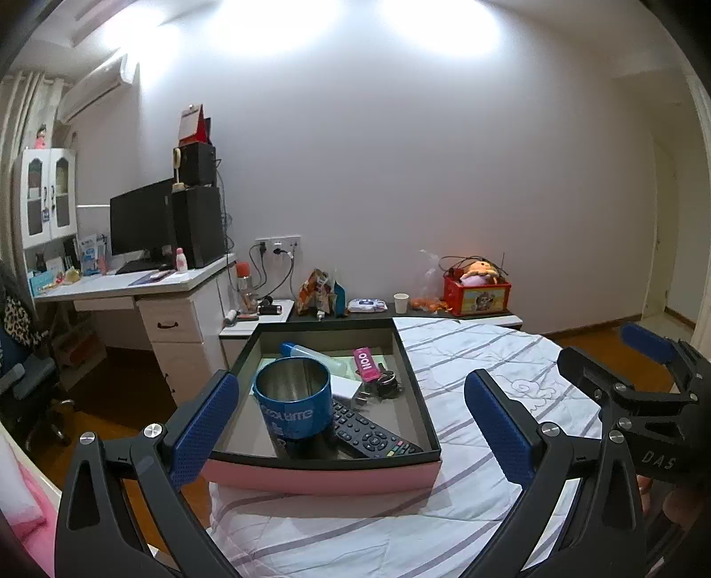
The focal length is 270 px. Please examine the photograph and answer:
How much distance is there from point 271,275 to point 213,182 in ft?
1.98

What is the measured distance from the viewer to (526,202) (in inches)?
53.48

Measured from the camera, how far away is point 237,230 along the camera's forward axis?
139.5 cm

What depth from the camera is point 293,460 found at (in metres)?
0.20

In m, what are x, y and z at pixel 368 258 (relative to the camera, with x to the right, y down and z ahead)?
(0.105, -0.181, 1.448)

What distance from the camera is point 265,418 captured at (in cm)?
21.3

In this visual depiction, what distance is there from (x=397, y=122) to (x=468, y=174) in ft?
1.57

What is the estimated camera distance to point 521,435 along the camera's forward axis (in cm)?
6.3

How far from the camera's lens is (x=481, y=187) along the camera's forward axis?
133.5 cm

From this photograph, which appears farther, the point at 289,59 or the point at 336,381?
the point at 289,59

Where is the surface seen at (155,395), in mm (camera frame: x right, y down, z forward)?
(-1176, 633, 1284)

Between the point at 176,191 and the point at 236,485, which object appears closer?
the point at 236,485

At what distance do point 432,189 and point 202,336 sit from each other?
4.322 ft

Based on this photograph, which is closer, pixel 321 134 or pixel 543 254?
pixel 321 134

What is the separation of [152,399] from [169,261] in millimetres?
848

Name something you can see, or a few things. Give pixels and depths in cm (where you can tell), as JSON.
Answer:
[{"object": "paper cup", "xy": [401, 303], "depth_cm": 138.2}, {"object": "blue cap", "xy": [287, 348], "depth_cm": 45.0}, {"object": "monitor", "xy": [142, 222], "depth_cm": 117.9}, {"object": "blue metal cup", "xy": [293, 398]}, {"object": "red toy box", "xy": [477, 293], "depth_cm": 128.9}, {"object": "striped bedspread", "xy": [467, 355], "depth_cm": 43.8}]

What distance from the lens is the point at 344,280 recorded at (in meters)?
1.49

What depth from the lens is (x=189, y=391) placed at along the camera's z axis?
3.554ft
